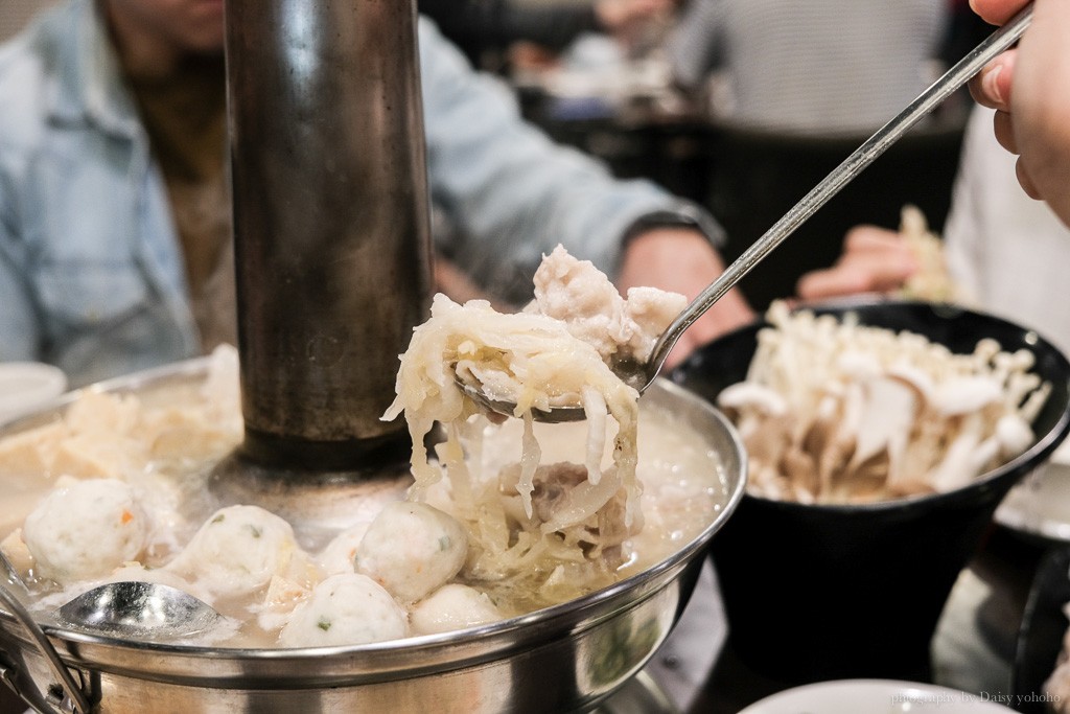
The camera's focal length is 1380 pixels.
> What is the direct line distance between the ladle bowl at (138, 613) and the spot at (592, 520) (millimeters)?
172
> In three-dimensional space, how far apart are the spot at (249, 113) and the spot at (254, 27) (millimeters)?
36
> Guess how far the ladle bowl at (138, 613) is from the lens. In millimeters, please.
507
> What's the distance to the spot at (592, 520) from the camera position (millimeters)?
531
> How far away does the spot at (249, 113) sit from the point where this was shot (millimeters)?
577
